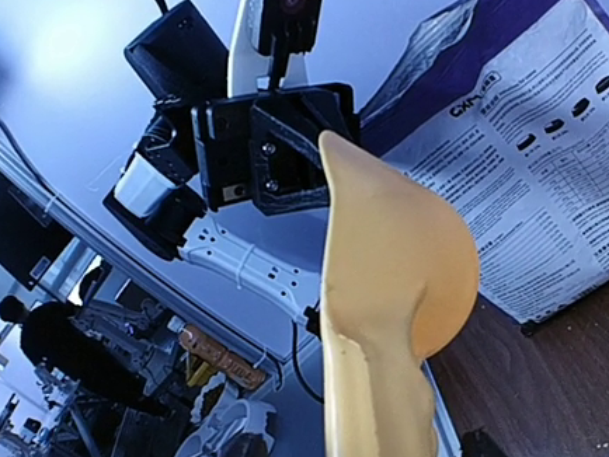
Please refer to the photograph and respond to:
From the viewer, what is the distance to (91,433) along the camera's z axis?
3.35m

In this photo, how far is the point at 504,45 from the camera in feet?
1.03

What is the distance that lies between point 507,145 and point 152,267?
65.0 centimetres

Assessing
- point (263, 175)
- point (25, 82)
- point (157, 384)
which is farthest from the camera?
point (157, 384)

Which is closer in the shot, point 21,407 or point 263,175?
point 263,175

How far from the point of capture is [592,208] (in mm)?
362

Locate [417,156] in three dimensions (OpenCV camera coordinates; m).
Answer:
(0.092, -0.059, 0.377)

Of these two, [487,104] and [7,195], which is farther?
[7,195]

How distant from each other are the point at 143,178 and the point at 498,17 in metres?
0.38

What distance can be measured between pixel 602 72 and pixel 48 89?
2.513 feet

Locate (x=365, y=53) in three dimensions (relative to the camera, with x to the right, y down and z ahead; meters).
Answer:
(0.091, -0.269, 0.697)

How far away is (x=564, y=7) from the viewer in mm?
288

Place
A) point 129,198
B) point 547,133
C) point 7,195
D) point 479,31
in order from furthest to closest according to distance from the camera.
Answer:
1. point 7,195
2. point 129,198
3. point 547,133
4. point 479,31

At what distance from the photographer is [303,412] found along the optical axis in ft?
2.43

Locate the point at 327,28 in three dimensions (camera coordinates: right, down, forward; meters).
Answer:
(0.031, -0.303, 0.680)

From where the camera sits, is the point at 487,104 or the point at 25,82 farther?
the point at 25,82

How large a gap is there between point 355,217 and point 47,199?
2.543 feet

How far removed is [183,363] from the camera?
4.451 ft

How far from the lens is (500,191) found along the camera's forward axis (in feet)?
1.23

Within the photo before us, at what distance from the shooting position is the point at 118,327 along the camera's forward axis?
4.496 ft

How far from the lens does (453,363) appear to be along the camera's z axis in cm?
54.7

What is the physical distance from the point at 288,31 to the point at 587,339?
0.40 metres

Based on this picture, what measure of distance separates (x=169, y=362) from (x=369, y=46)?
1113 millimetres
